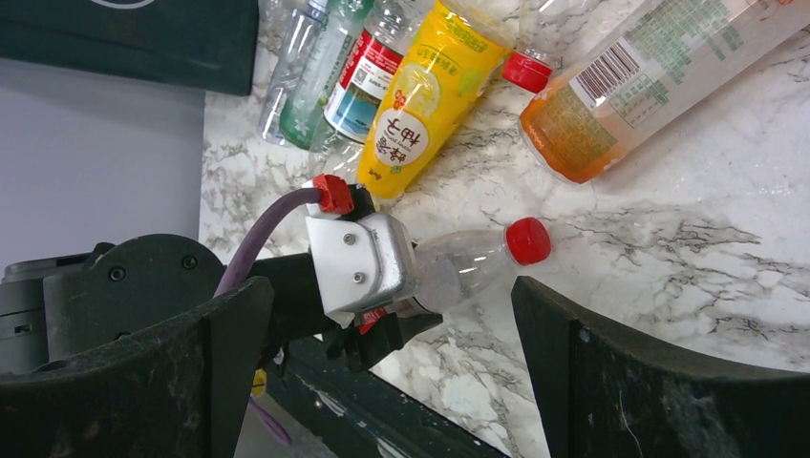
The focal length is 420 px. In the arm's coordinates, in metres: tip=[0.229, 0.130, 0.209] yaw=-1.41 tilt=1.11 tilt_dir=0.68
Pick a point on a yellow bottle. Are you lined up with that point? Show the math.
Yellow bottle: pixel (462, 45)
Going straight down, the gripper lands at: (595, 258)
Gap right in the picture ≈ -0.063 m
Gap up in the picture ≈ 0.149 m
Picture right, in the arm's axes = (cos(yaw), sin(yaw)) = (cos(-1.41), sin(-1.41)) = (0.160, -0.987)
Picture up, in the arm's axes = (-sin(yaw), cos(yaw)) = (0.987, 0.160)
Move = gap right × picture right + gap up × picture up = -0.063 × (0.160, -0.987) + 0.149 × (0.987, 0.160) = (0.137, 0.086) m
New position = tip + move = (0.229, 0.130) + (0.137, 0.086) = (0.366, 0.216) m
Length of the move = √(0.137² + 0.086²) = 0.162 m
Lined up (within 0.02 m)? 0.162 ≥ 0.02, so no
